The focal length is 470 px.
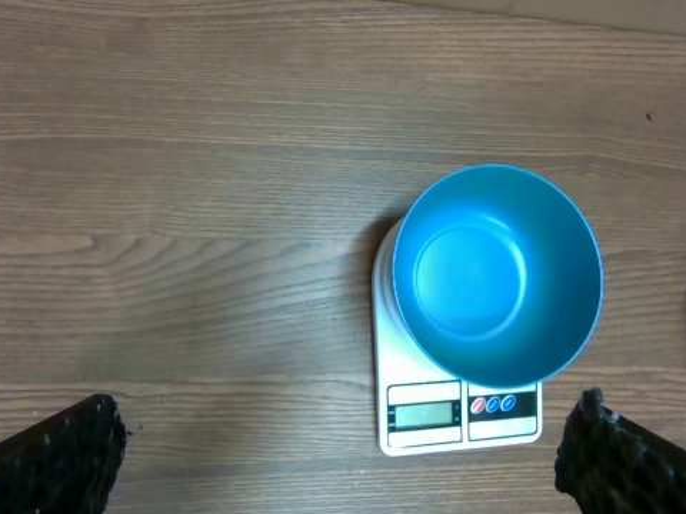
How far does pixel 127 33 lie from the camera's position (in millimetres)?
426

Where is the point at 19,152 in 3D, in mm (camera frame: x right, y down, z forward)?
(-276, -90, 397)

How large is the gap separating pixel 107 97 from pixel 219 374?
265 millimetres

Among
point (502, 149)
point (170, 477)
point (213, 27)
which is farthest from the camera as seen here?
point (502, 149)

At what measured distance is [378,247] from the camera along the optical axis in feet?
1.43

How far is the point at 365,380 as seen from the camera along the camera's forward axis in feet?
1.36

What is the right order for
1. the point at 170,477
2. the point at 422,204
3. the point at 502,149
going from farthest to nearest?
the point at 502,149 > the point at 170,477 > the point at 422,204

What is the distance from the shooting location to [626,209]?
48.2 cm

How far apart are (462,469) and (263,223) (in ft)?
0.94

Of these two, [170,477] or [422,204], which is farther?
[170,477]

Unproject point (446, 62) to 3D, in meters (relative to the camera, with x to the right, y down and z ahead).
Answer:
(0.106, -0.200, 0.473)

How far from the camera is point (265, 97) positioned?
438 mm

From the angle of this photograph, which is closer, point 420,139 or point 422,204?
point 422,204

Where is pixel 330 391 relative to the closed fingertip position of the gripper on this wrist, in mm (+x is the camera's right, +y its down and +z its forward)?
(-11, 85, 315)

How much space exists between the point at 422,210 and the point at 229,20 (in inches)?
10.54

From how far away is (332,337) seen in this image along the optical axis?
0.42 meters

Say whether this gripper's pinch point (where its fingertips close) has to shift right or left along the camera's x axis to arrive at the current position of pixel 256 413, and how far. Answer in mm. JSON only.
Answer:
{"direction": "left", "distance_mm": 74}

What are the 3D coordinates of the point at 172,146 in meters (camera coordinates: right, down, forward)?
(-0.153, -0.099, 0.418)

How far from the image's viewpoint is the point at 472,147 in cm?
46.3

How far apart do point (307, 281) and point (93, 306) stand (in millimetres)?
181

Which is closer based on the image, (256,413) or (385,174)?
(256,413)

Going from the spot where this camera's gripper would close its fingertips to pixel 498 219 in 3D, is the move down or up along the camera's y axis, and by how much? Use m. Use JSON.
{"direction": "up", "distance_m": 0.067}

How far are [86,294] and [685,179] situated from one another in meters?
0.61

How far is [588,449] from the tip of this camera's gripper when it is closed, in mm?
48

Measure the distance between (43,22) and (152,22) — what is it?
9.2cm

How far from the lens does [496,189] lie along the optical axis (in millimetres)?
373

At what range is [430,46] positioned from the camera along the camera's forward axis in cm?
47.2
